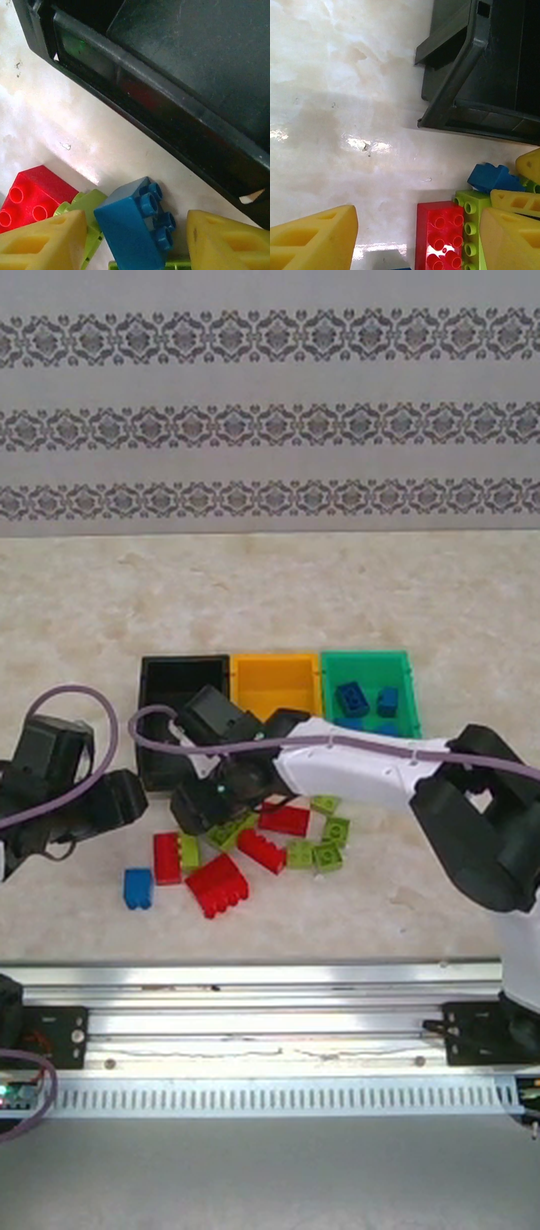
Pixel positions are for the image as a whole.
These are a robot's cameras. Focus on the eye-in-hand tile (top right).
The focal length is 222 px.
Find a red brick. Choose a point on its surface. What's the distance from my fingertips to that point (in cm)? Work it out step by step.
Where the fingertips would meet: pixel (418, 217), depth ≈ 9.4 cm
Red brick: pixel (437, 236), depth ≈ 16.5 cm
Ahead = object depth - fingertip depth = 16.5 - 9.4 = 7.1 cm
Right of the fingertips ≈ 1.5 cm
Down from the fingertips ≈ 4.0 cm
Straight-line distance = √(ahead² + right² + down²) = √(7.1² + 1.5² + 4.0²) = 8.3 cm
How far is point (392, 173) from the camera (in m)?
0.170
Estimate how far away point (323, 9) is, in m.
0.149
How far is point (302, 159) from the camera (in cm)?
14.5
